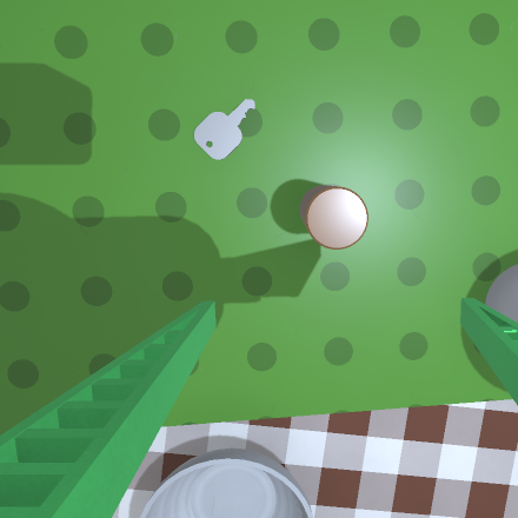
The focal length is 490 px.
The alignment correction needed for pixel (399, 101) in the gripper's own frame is 4 cm to the right and 8 cm up.
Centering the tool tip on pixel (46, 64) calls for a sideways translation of 17 cm to the left.
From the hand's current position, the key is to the left.
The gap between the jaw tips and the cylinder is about 9 cm.
